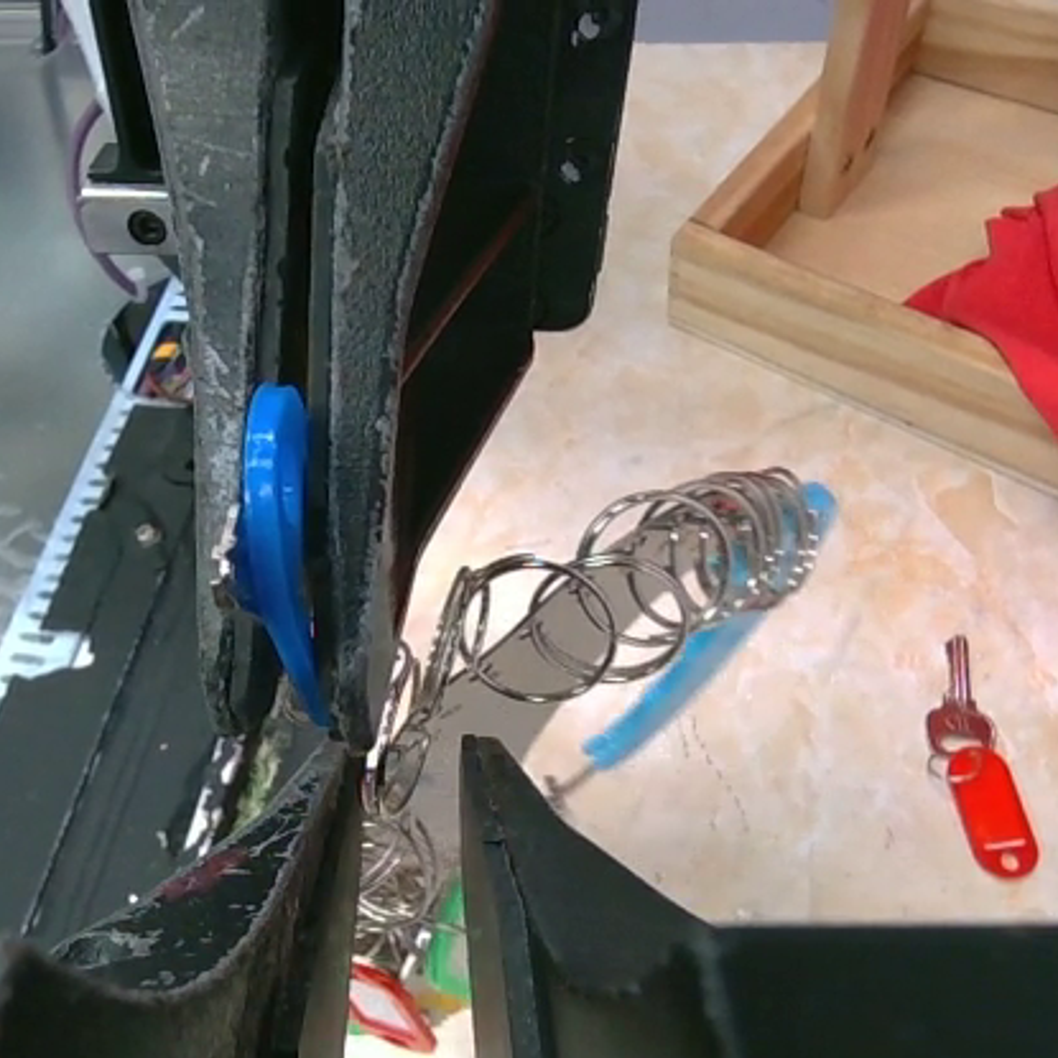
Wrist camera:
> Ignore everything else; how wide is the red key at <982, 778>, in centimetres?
2.2 centimetres
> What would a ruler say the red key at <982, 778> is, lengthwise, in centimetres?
4.8 centimetres
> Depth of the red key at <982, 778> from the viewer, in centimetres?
36.4 centimetres
